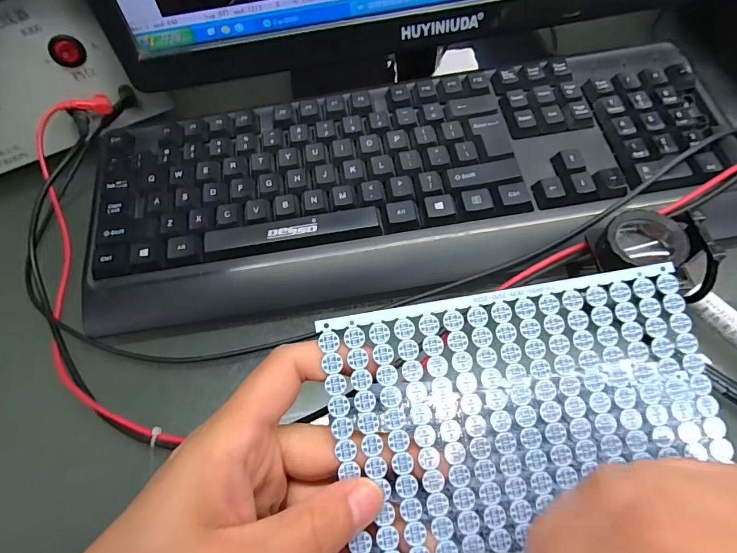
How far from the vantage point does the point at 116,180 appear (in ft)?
0.92

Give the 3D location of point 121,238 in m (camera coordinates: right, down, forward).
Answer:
(-0.161, -0.025, 0.264)

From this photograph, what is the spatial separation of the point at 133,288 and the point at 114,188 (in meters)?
0.07

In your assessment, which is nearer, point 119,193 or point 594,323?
point 594,323

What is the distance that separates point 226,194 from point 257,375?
6.37 inches

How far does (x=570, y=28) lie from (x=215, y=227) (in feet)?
1.42

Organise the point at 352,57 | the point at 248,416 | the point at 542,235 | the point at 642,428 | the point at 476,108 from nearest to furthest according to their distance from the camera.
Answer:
the point at 248,416, the point at 642,428, the point at 542,235, the point at 476,108, the point at 352,57

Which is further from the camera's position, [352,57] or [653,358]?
[352,57]

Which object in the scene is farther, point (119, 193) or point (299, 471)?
point (119, 193)

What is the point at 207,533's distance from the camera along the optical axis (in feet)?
0.42

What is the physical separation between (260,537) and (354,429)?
48 mm

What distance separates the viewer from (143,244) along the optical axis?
0.26 meters

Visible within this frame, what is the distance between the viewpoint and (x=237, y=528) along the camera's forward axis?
0.432ft

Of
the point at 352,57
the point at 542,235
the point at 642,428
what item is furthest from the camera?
the point at 352,57

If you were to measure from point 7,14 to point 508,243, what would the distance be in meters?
0.35

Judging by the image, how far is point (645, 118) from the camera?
0.28 m

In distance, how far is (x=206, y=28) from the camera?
0.27 m

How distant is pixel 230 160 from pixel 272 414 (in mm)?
198

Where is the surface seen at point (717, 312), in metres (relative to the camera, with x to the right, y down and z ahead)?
(0.191, 0.020, 0.235)

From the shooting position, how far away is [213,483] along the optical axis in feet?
0.44

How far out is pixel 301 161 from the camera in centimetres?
28.3

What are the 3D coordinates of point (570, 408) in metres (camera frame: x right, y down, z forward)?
(0.080, 0.053, 0.169)

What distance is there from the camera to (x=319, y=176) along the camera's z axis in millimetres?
277
